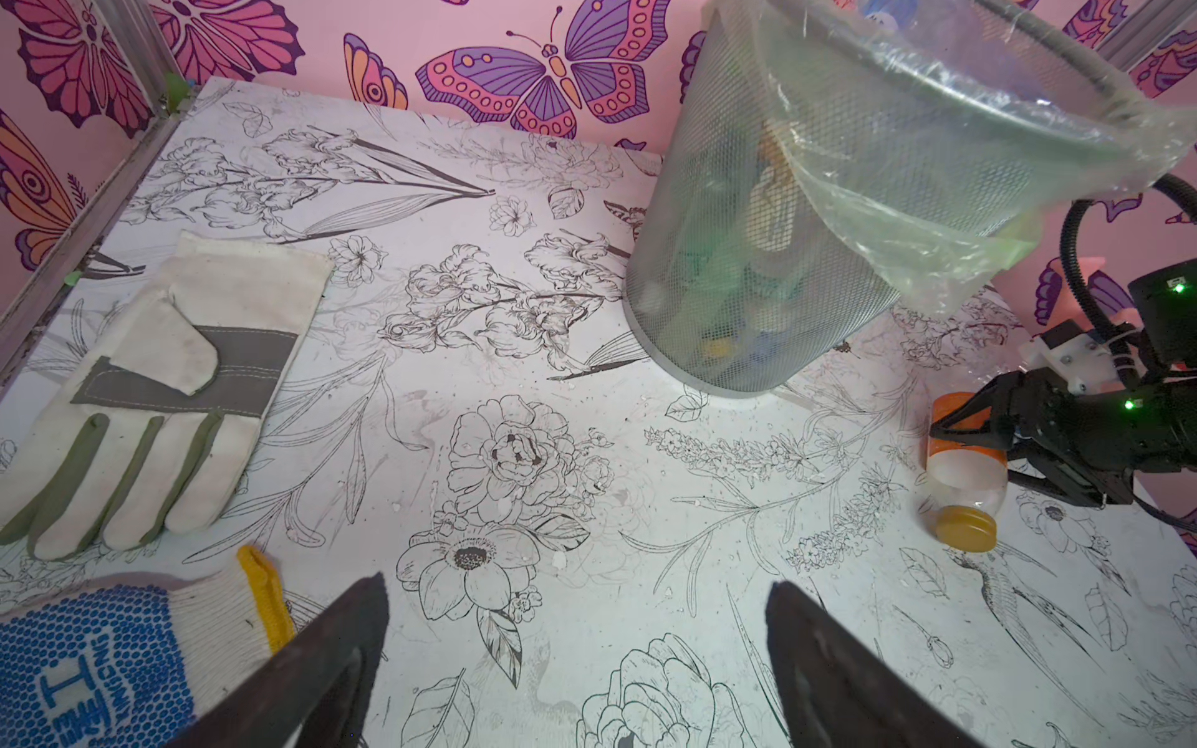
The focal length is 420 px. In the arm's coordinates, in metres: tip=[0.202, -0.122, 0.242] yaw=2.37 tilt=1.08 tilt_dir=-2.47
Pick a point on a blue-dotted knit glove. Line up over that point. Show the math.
Blue-dotted knit glove: pixel (111, 661)
Spot straight below the gripper: (496, 648)
Offset right in the picture ≈ -0.211 m
Offset up in the picture ≈ -0.008 m
Picture right, in the arm's axes = (cos(yaw), sin(yaw)) = (cos(2.37), sin(2.37)) = (-0.717, 0.697)
Picture up, in the arm's axes = (-sin(yaw), cos(yaw)) = (-0.697, -0.717)
Move = offset right × picture right + offset up × picture up = -0.211 × (-0.717, 0.697) + (-0.008) × (-0.697, -0.717) = (0.157, -0.141) m
New position = tip + move = (0.202, -0.122) + (0.157, -0.141) = (0.359, -0.263) m
Distance to move = √(0.157² + (-0.141)²) = 0.211 m
Lined up to begin with (within 0.02 m)? 0.211 ≥ 0.02, so no
